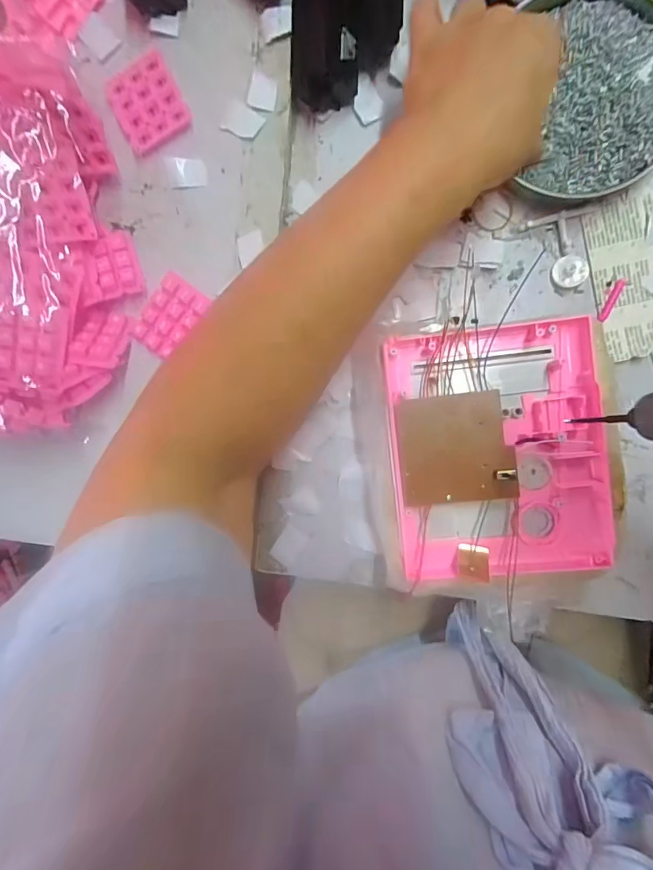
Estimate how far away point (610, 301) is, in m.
0.304
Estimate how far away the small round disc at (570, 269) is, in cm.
30.8
